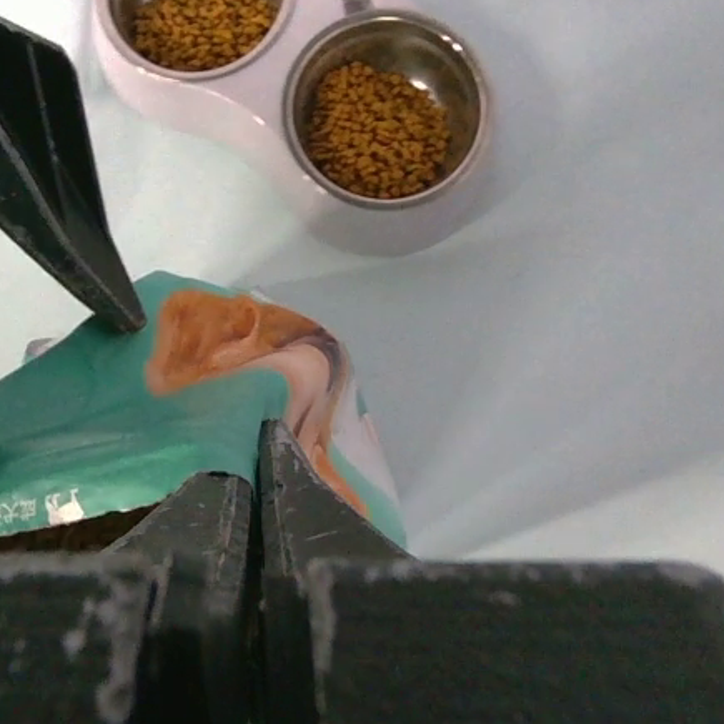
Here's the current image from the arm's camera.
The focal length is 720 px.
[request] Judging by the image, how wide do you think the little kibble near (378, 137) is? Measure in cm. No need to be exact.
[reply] 9
